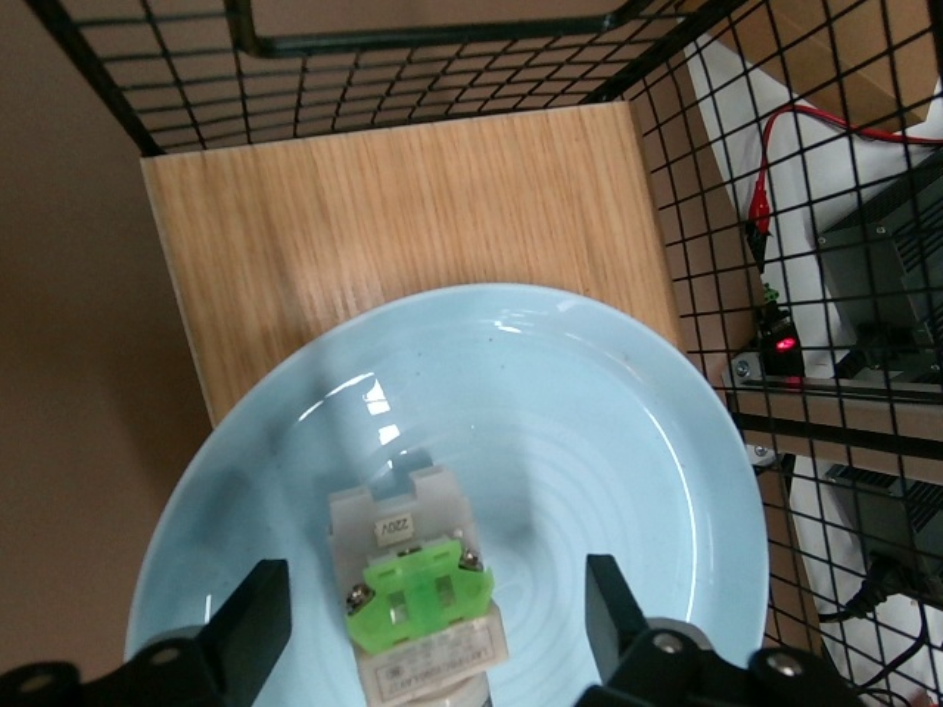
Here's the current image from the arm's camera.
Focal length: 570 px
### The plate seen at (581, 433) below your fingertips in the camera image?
no

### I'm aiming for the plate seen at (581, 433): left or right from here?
right

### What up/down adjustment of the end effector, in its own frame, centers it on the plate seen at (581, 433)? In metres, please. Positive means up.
0.036

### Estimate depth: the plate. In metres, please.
0.184

